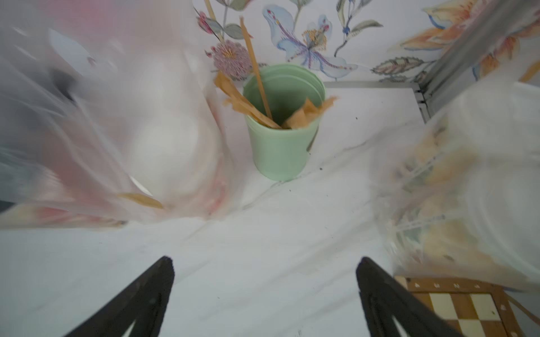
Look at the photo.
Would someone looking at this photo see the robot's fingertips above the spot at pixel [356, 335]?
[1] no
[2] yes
[2]
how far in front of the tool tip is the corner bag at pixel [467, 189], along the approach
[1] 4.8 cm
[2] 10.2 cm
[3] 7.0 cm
[2]
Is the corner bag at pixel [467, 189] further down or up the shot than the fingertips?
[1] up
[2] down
[1]
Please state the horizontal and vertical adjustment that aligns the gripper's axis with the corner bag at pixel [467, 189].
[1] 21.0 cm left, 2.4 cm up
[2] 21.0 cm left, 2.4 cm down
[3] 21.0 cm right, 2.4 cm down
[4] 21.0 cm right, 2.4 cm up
[3]
